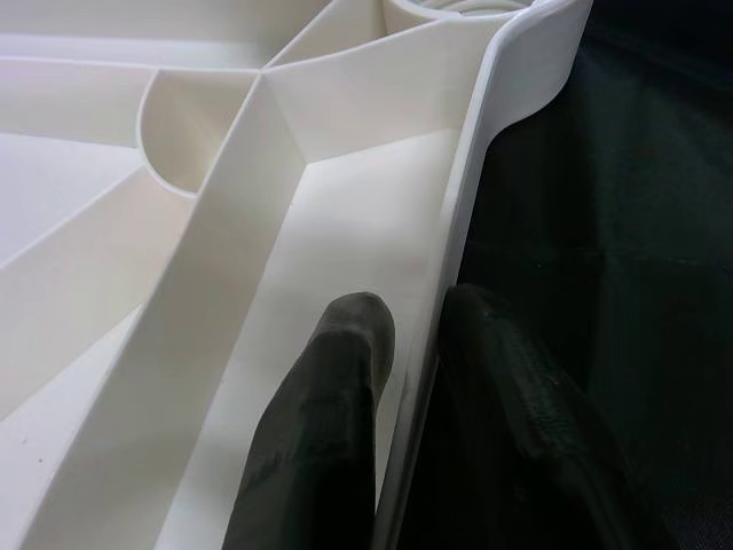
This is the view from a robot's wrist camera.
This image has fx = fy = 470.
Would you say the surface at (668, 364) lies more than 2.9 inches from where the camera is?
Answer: yep
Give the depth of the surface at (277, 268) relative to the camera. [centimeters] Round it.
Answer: Close to 15 centimeters.
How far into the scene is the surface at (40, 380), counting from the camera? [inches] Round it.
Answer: Its depth is about 6 inches.
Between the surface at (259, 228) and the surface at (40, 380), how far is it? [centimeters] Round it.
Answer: I get 8 centimeters.
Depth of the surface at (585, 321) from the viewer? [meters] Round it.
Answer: 0.11 meters or so.
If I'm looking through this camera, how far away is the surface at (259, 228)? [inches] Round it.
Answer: The surface at (259, 228) sits about 6 inches away.
